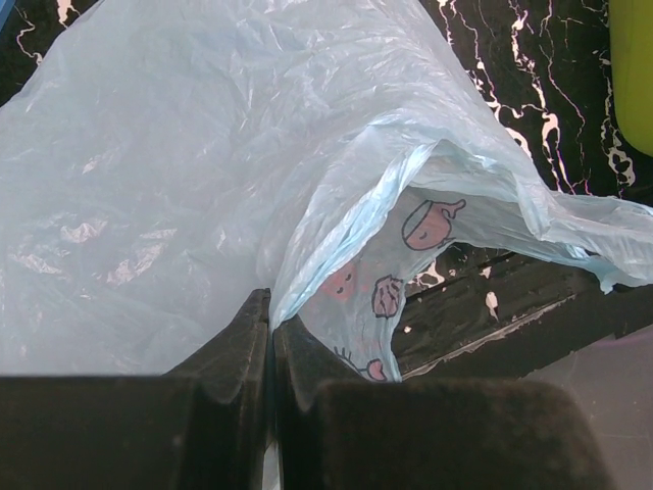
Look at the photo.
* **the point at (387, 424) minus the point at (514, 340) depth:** -42.2 cm
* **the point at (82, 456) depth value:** 2.8 cm
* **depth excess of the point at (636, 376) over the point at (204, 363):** 41.2 cm
